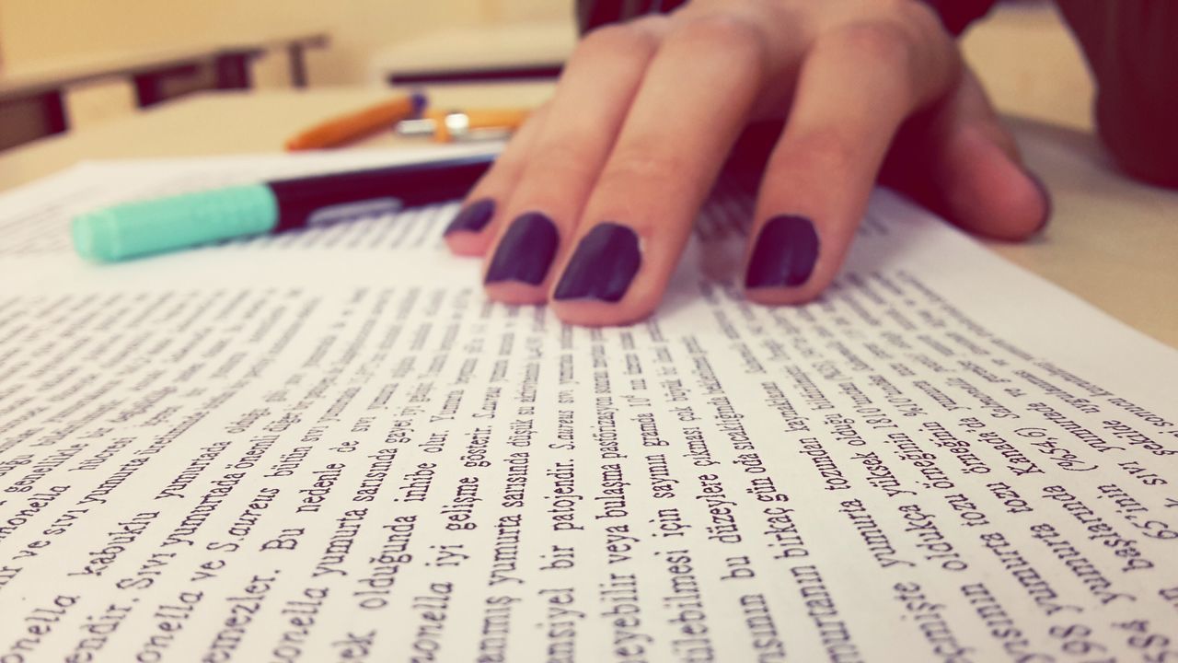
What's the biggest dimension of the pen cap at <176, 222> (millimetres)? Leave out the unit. 53
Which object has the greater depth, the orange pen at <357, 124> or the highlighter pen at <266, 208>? orange pen
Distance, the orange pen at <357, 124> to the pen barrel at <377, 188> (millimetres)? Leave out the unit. 123
